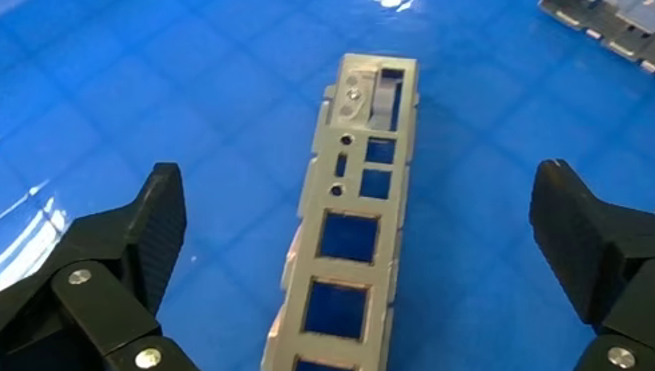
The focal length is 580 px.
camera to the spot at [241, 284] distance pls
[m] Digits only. 0.246
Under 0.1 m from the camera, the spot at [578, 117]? nope
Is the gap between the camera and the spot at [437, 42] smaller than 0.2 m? nope
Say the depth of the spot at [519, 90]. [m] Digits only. 0.291
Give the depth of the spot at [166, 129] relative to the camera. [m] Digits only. 0.289
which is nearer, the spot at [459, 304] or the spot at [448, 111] spot at [459, 304]
